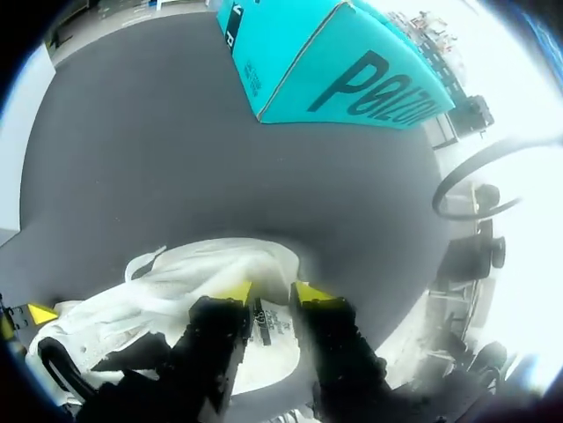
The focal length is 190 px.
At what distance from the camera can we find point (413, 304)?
0.283 m

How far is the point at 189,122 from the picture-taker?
16.0cm

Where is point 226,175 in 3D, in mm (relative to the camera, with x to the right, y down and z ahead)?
(-47, -35, 170)

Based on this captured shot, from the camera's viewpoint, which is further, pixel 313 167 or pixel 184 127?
pixel 313 167

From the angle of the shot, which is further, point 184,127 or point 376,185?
point 376,185

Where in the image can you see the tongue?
(264, 320)

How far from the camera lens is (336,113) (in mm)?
205

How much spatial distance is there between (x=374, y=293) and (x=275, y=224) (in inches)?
7.38

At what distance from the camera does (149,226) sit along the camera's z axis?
136mm

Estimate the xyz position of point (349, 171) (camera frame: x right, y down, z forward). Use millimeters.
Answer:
(100, -56, 233)

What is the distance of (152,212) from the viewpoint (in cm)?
13.9

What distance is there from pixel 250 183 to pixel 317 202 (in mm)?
78

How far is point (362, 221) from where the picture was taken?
23.2cm

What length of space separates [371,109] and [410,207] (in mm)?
206

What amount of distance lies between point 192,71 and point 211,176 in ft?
0.485

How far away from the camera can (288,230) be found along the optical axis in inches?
7.36

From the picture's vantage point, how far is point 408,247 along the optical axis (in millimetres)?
280

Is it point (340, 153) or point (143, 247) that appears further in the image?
point (340, 153)
